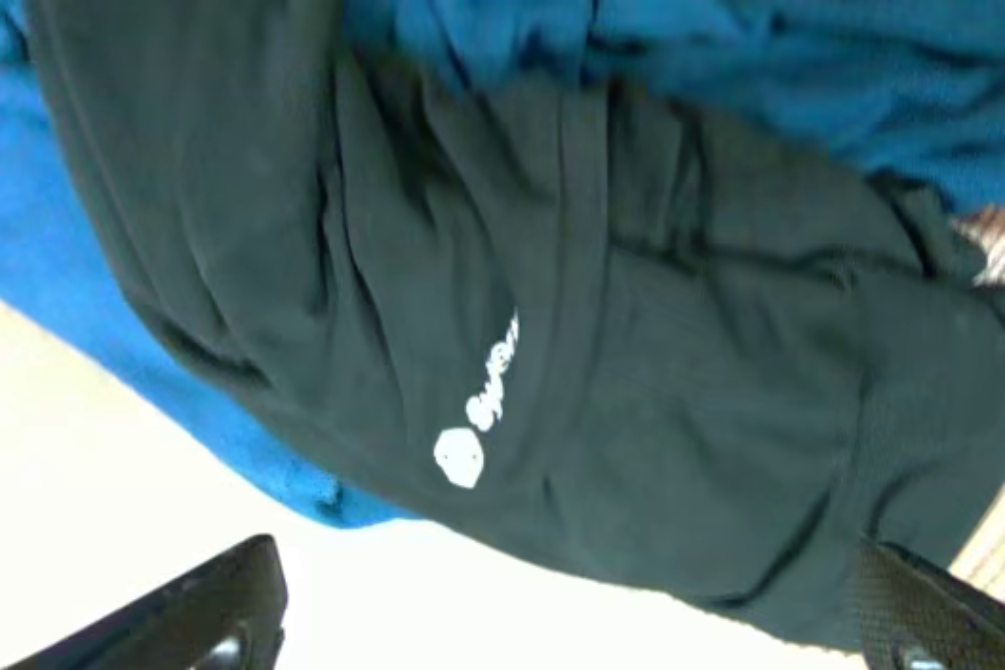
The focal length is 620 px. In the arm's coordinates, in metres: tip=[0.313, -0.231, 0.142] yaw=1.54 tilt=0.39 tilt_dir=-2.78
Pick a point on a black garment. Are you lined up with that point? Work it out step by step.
Black garment: at (762, 381)
Where the gripper would land: (634, 424)
Error right in the image ≈ 0.041 m
Error up in the image ≈ 0.015 m
Image right, in the arm's axes = (cos(yaw), sin(yaw)) = (cos(1.54), sin(1.54)) = (0.031, 1.000)
Image up, in the arm's axes = (-sin(yaw), cos(yaw)) = (-1.000, 0.031)
Move = error right * image right + error up * image up = 0.041 * (0.031, 1.000) + 0.015 * (-1.000, 0.031) = (-0.014, 0.041) m
Goal = tip + move = (0.313, -0.231) + (-0.014, 0.041) = (0.299, -0.190) m
Distance to move = sqrt((-0.014)^2 + 0.041^2) = 0.043 m
Lined up (within 0.02 m)? 0.043 >= 0.02, so no
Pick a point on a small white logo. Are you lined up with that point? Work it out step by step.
Small white logo: at (457, 448)
Where the gripper would land: (634, 424)
Error right in the image ≈ -0.059 m
Error up in the image ≈ -0.008 m
Image right, in the arm's axes = (cos(yaw), sin(yaw)) = (cos(1.54), sin(1.54)) = (0.031, 1.000)
Image up, in the arm's axes = (-sin(yaw), cos(yaw)) = (-1.000, 0.031)
Move = error right * image right + error up * image up = -0.059 * (0.031, 1.000) + (-0.008) * (-1.000, 0.031) = (0.006, -0.059) m
Goal = tip + move = (0.313, -0.231) + (0.006, -0.059) = (0.319, -0.290) m
Distance to move = sqrt(0.006^2 + (-0.059)^2) = 0.059 m
Lined up (within 0.02 m)? 0.059 >= 0.02, so no
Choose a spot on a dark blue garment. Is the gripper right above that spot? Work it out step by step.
Dark blue garment: at (42, 269)
Where the gripper would land: (634, 424)
Error right in the image ≈ -0.262 m
Error up in the image ≈ 0.055 m
Image right, in the arm's axes = (cos(yaw), sin(yaw)) = (cos(1.54), sin(1.54)) = (0.031, 1.000)
Image up, in the arm's axes = (-sin(yaw), cos(yaw)) = (-1.000, 0.031)
Move = error right * image right + error up * image up = -0.262 * (0.031, 1.000) + 0.055 * (-1.000, 0.031) = (-0.063, -0.260) m
Goal = tip + move = (0.313, -0.231) + (-0.063, -0.260) = (0.250, -0.491) m
Distance to move = sqrt((-0.063)^2 + (-0.260)^2) = 0.268 m
Lined up (within 0.02 m)? 0.268 >= 0.02, so no
